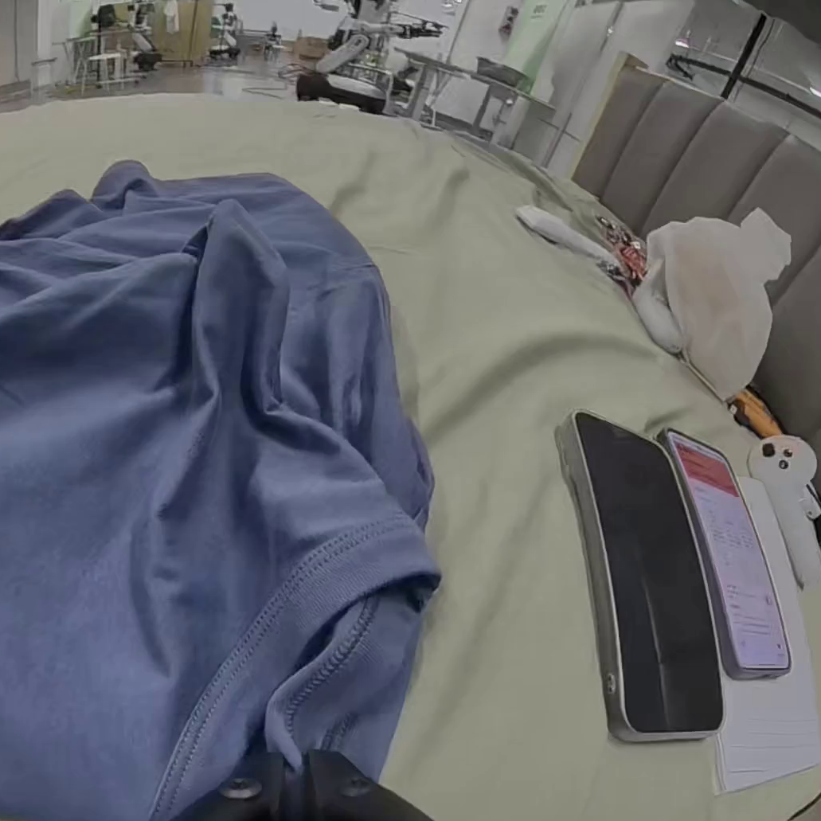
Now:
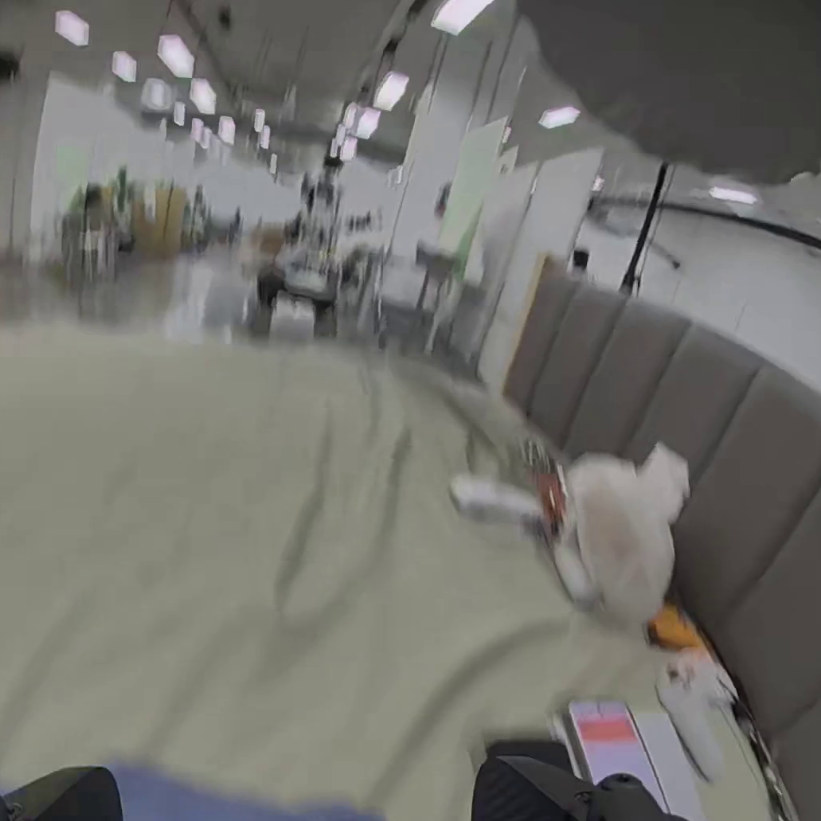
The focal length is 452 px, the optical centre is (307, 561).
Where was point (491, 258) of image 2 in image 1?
[562, 81]
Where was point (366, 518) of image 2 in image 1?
[417, 206]
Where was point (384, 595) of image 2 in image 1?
[439, 261]
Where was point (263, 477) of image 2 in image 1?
[295, 166]
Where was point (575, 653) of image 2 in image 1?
[665, 385]
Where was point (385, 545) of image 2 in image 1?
[440, 229]
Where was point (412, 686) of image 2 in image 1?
[479, 341]
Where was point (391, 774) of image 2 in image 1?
[453, 422]
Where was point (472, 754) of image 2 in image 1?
[559, 431]
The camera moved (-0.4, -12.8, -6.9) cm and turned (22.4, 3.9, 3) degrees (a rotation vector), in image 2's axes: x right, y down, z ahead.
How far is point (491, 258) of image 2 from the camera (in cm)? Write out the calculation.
Match in image 1: (562, 81)
Lens distortion: too large to triangulate
Estimated depth ≈ 289.1 cm
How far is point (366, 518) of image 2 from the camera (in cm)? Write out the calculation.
Match in image 1: (417, 206)
Lens distortion: too large to triangulate
Estimated depth ≈ 48.6 cm
